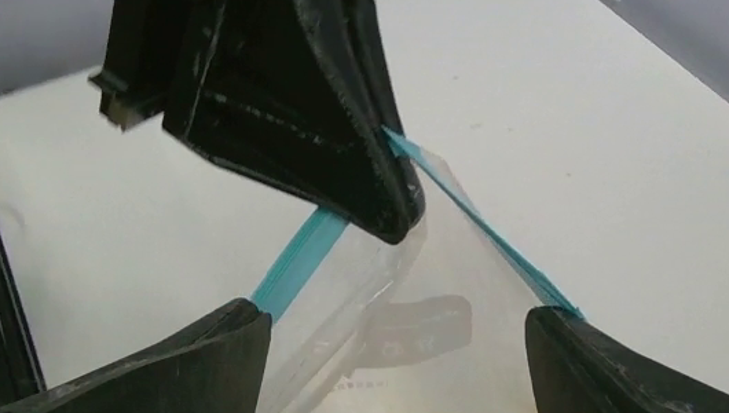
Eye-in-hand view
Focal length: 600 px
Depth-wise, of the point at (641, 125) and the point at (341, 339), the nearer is the point at (341, 339).
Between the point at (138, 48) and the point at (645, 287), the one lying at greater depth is the point at (645, 287).
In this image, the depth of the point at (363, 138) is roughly 7.4 inches.
